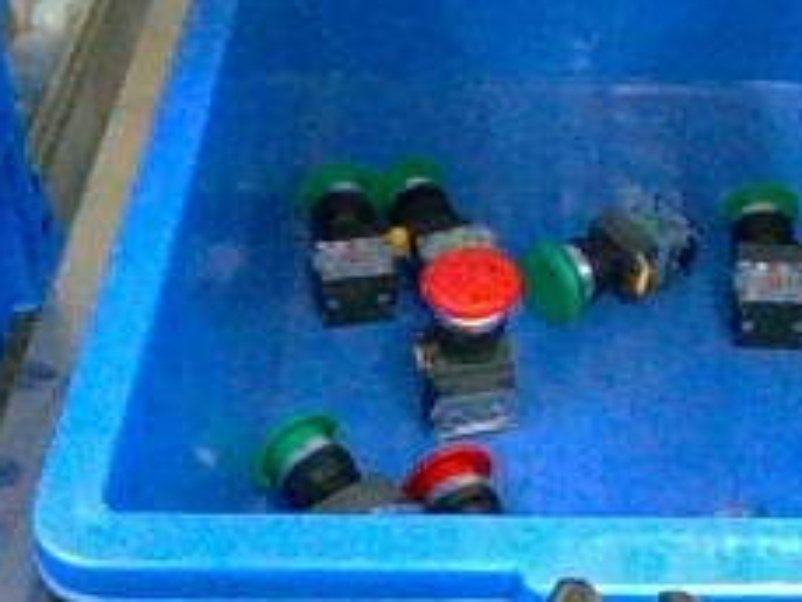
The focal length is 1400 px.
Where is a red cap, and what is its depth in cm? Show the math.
Pixel: (471, 285)
Endpoints: (422, 287), (520, 287)
Apparent size = 520 - 422 = 98 px
Real size: about 3.9 cm
Distance from the camera = focal length * real size / apparent size = 1400 * 3.9 / 98 = 55.7 cm
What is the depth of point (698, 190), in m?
0.71
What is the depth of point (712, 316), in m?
0.65
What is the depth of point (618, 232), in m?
0.65
